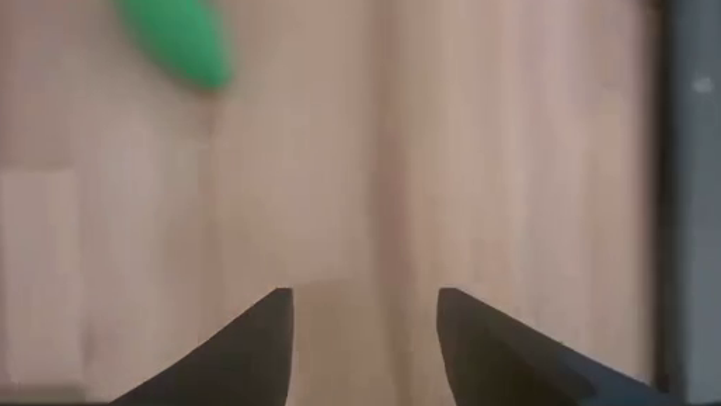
Camera-to-point at (436, 186) range (millimeters)? 368
Now find how far the point at (436, 186) is from the point at (425, 276). Answer in millimeters. 72
So how much further back is the point at (321, 305) than the point at (514, 391), then (millimeters)? 261
Depth estimate for the point at (425, 276), please. Answer in millimeters. 364
please estimate depth for the point at (439, 96)
Answer in millimeters. 370
the depth at the point at (410, 132) (millimeters)? 361
From where this photo was taken, how far away is the point at (258, 79) (millimeters)? 321
